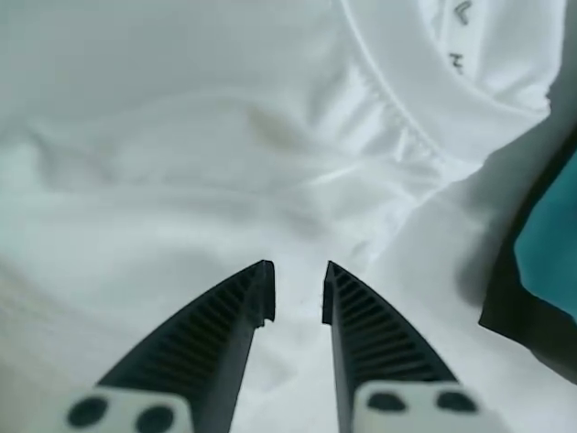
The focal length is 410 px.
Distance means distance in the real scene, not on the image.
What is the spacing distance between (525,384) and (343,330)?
12.8cm

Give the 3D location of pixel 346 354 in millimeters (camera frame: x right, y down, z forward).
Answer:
(13, 31, 92)

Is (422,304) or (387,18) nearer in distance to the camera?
(387,18)

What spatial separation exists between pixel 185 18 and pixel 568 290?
0.150 meters

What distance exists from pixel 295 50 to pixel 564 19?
0.096 m

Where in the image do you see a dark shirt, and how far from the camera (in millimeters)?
(518, 317), 143 millimeters

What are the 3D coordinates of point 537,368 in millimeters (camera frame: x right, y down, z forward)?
(108, 66, 177)

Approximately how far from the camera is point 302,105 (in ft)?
0.481

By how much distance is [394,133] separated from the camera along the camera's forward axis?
0.493 feet

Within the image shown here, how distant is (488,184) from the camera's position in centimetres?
15.6

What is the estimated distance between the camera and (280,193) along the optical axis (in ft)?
0.504

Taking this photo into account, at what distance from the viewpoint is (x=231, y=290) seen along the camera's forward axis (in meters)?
0.117

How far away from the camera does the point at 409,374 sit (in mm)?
83

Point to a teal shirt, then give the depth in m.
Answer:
(550,262), 0.129 m

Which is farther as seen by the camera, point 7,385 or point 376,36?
point 7,385

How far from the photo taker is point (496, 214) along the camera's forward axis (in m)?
0.159

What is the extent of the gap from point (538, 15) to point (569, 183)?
61mm

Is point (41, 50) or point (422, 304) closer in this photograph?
point (41, 50)

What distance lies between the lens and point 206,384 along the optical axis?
0.084 metres
